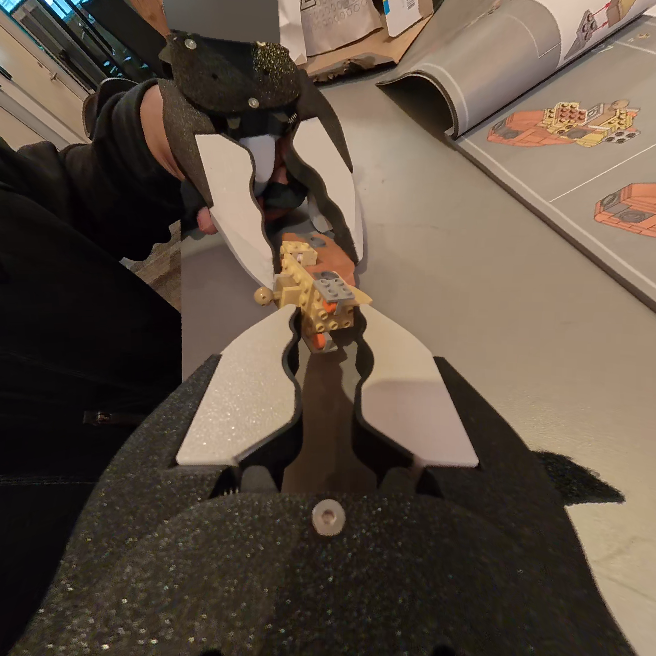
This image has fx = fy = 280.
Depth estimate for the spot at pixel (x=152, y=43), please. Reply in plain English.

The depth is 160.7 cm.

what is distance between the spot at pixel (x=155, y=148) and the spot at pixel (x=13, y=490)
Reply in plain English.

They're about 25.0 cm apart.

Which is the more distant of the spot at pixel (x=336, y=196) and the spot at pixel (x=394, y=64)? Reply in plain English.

That would be the spot at pixel (x=394, y=64).

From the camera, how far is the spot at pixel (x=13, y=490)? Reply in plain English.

Somewhere near 14.5 cm.

